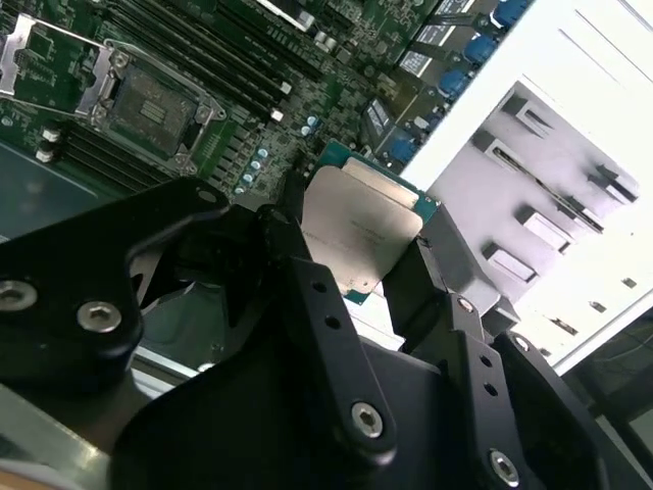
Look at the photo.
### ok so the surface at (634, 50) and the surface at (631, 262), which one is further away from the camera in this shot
The surface at (631, 262)

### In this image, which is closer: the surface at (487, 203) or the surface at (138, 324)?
The surface at (138, 324)

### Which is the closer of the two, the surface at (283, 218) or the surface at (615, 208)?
The surface at (283, 218)

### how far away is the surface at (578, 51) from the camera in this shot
~32.3 cm

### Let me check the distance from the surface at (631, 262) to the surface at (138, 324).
~49.9 cm

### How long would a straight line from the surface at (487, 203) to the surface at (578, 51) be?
~14.0 cm

